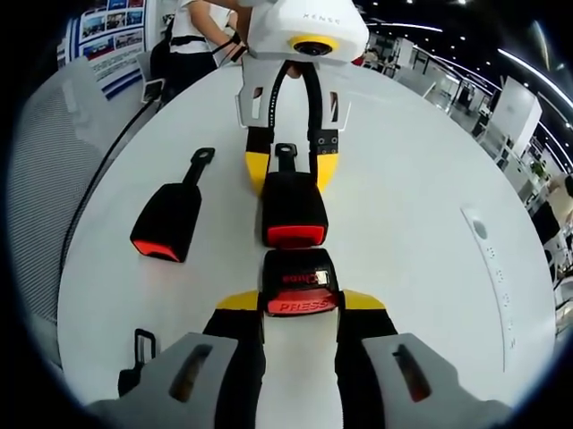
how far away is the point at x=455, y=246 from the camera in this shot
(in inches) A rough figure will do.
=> Roughly 7 inches.
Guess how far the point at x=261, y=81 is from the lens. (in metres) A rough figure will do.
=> Approximately 0.12 metres.
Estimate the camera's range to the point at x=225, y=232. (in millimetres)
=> About 159 millimetres.
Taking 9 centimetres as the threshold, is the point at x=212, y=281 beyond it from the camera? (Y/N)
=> Y
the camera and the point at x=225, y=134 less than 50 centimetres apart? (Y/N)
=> Y
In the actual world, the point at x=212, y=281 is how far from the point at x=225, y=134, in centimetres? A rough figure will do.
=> 22 centimetres or so.
